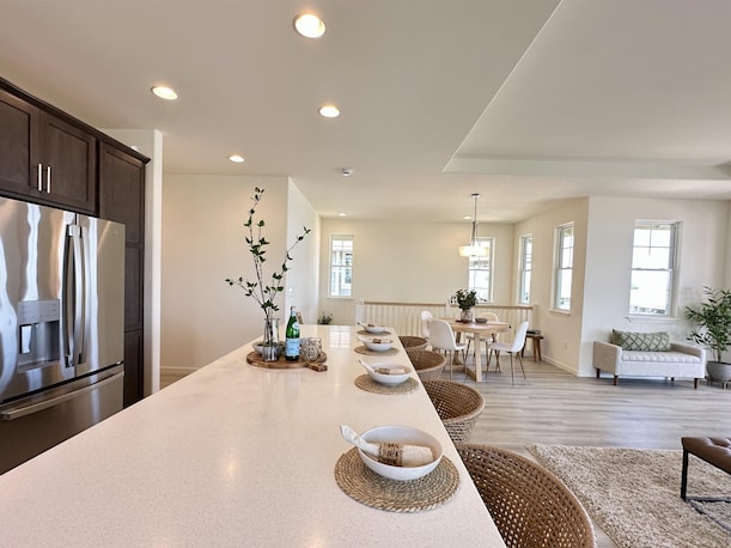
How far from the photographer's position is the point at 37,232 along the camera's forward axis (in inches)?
74.3

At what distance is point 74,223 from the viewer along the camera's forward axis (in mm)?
2088

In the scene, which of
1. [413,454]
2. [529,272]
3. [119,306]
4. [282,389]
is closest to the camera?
[413,454]

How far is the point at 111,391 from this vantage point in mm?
2421

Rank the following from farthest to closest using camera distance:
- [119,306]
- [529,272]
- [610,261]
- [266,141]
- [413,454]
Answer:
[529,272]
[610,261]
[266,141]
[119,306]
[413,454]

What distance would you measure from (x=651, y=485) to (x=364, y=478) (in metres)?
2.67

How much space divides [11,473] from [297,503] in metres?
0.66

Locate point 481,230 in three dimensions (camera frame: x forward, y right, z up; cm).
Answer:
(781, 259, 98)

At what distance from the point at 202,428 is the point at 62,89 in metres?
2.67

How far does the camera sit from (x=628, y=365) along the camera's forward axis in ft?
15.1

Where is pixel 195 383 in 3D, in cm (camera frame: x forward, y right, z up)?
(144, -70, -45)

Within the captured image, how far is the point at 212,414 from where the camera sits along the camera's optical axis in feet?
3.72

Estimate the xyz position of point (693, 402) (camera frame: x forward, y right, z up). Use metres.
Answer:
(4.11, 3.84, -1.51)

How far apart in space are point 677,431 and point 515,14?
3886 mm

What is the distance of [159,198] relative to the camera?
10.4 feet

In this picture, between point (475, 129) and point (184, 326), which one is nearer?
point (475, 129)

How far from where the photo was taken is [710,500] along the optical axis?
88.0 inches

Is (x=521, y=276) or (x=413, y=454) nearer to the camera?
(x=413, y=454)

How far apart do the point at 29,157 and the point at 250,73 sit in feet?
4.40

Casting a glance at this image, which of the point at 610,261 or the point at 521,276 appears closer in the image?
the point at 610,261

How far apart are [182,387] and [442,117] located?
7.88 ft

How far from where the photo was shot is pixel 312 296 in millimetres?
6760

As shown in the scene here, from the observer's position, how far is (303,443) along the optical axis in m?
0.96
